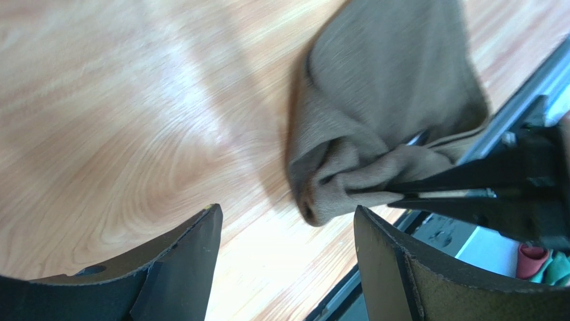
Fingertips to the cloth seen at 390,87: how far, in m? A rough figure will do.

0.16

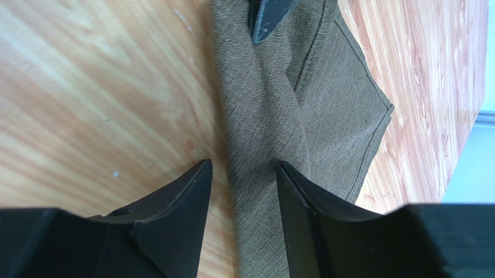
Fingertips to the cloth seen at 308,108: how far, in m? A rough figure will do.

0.08

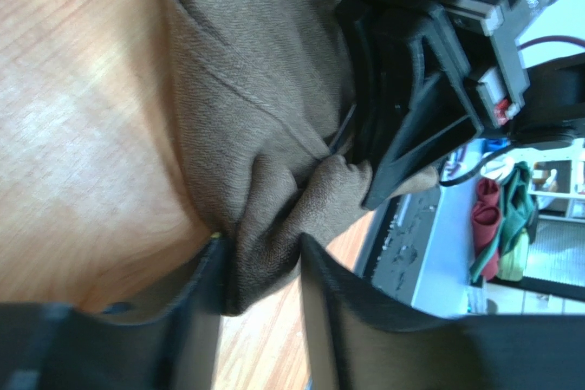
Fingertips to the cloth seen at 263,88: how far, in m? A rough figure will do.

0.06

